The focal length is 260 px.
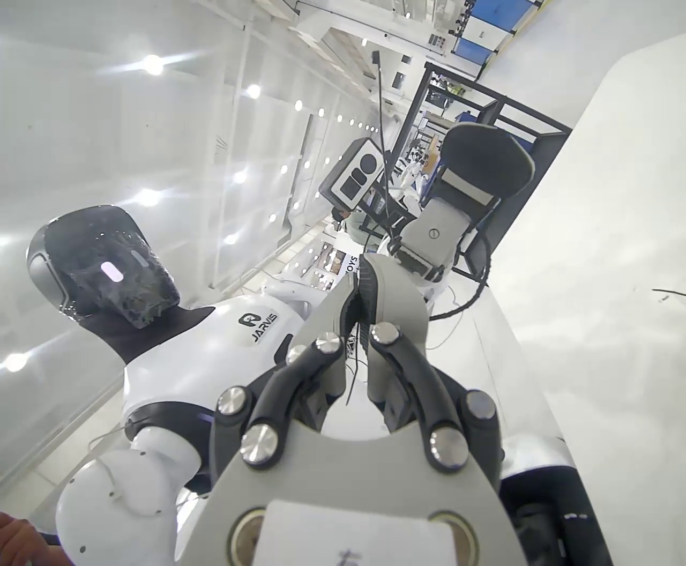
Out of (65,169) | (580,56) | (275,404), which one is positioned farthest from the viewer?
(65,169)

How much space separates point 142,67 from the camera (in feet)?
8.740

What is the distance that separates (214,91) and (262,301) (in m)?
4.452

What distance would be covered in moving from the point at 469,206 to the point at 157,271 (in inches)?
20.05

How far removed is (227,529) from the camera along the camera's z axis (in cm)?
4.6

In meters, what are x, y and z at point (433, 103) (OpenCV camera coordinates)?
(1.750, -3.270, 4.776)

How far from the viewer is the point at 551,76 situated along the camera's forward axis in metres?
2.191

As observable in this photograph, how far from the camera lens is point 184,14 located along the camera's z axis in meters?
2.743

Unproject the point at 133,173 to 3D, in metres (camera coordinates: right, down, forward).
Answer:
(-2.665, -1.298, 3.133)

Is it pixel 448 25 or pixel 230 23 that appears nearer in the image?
pixel 230 23

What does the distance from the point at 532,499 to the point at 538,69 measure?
376.4 cm

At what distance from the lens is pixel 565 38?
216.8 cm

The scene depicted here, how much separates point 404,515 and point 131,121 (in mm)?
4188

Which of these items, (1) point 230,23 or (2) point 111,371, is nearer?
(1) point 230,23

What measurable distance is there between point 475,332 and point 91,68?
4.326 metres

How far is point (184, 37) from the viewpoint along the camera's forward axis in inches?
113.62

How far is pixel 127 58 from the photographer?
2497 mm

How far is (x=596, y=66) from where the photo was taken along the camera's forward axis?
5.150ft

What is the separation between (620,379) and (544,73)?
3438 mm

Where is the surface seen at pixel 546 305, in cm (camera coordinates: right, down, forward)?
(37.3, 5.7, 45.5)

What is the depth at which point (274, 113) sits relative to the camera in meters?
4.818

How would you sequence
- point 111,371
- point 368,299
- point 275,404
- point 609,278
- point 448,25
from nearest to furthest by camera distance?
point 275,404
point 368,299
point 609,278
point 111,371
point 448,25

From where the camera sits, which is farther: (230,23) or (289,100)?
(289,100)
